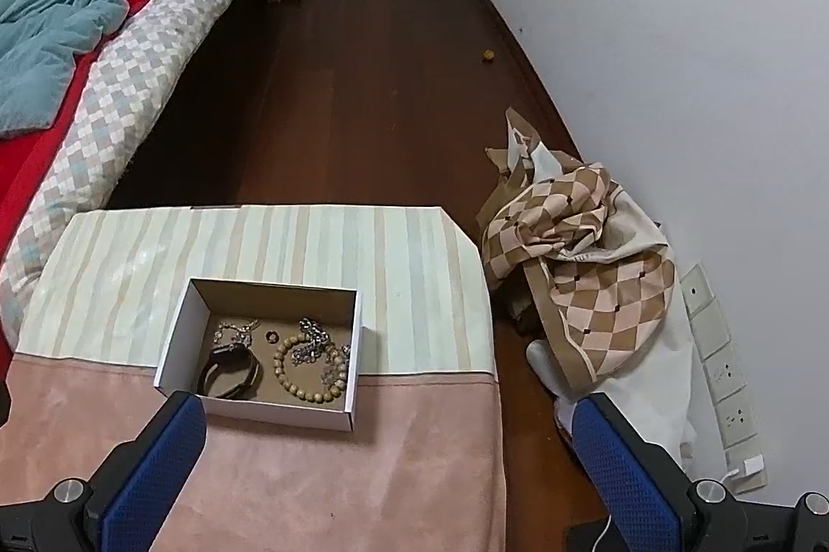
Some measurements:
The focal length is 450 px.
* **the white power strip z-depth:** 61.7 centimetres.
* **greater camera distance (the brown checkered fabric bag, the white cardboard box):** The brown checkered fabric bag.
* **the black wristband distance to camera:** 42.5 centimetres.
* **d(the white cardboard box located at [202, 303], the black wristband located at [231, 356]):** 7.0 centimetres.
